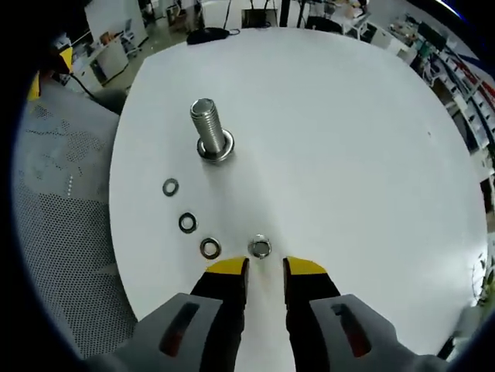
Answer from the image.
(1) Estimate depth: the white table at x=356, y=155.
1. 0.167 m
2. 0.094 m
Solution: 1
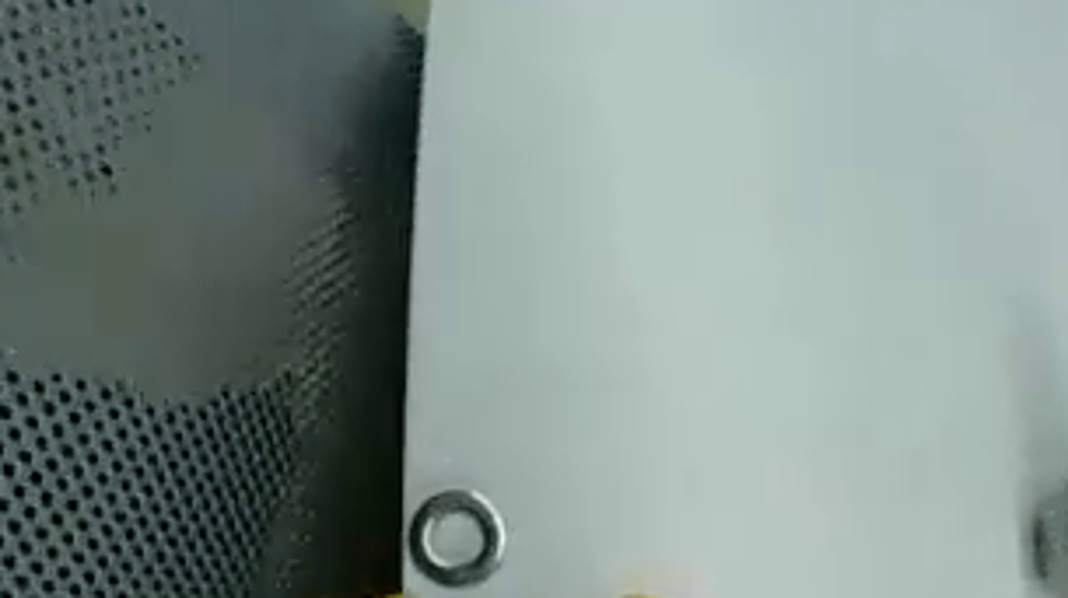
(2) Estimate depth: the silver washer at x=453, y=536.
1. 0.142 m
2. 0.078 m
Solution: 1
